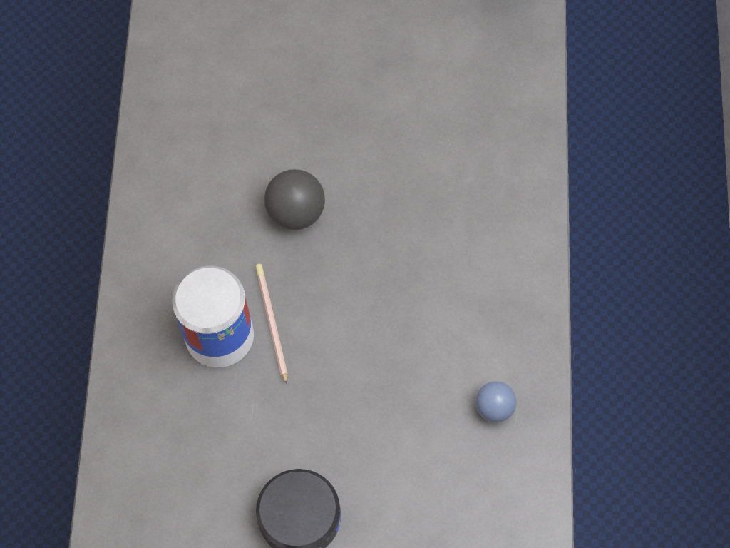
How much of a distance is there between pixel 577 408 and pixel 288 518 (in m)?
0.806

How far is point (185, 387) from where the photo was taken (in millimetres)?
1688

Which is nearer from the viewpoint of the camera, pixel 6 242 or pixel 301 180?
pixel 301 180

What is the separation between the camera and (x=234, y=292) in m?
1.611

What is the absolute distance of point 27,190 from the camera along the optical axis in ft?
8.093

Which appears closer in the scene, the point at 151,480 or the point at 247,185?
the point at 151,480

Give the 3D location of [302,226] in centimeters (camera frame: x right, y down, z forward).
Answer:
(-6.8, -5.2, 172.5)

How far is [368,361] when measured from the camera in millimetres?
1694

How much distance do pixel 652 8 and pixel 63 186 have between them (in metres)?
0.987

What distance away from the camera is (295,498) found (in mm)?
1600

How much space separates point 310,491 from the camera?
160.2cm

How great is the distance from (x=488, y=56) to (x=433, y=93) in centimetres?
8.1

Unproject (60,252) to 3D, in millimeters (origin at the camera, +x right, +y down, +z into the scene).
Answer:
(-465, -32, 2422)

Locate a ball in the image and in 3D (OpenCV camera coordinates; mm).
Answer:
(496, 402), at (135, 132, 1628)

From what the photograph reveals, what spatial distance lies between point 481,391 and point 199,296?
306 mm

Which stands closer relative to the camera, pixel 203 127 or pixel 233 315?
pixel 233 315

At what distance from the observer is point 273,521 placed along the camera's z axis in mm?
1591

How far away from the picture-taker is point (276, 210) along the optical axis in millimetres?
1712
